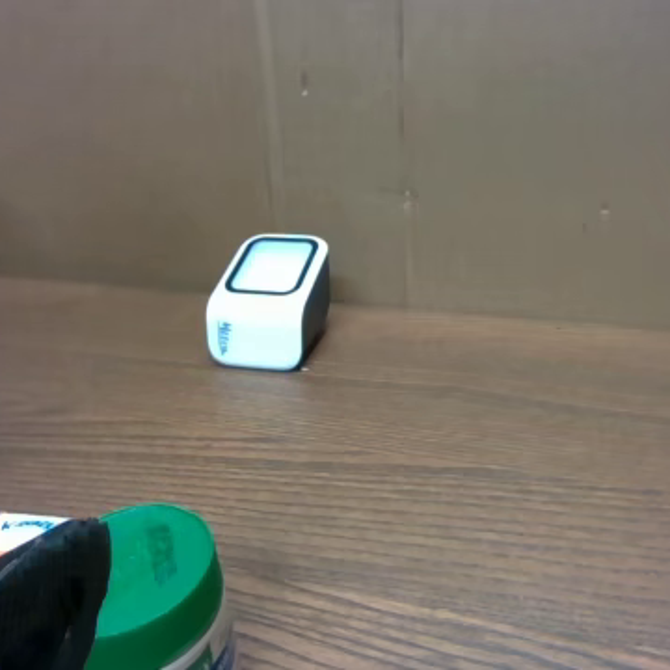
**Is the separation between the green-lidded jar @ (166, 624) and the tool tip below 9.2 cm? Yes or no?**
No

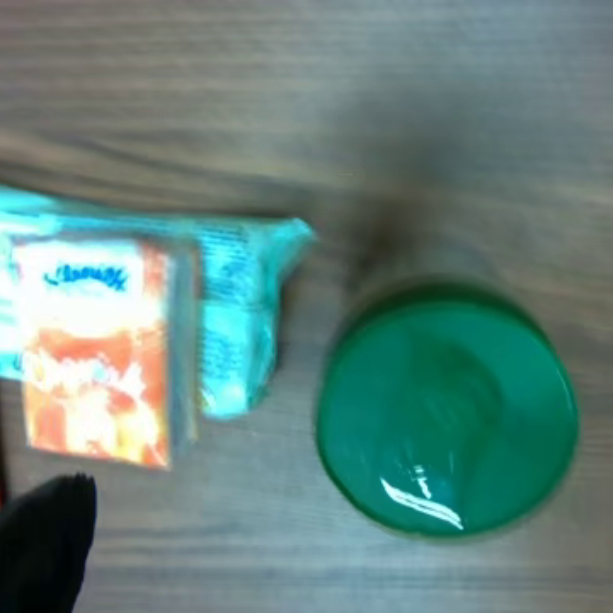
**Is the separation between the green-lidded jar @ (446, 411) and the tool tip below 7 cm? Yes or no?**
Yes

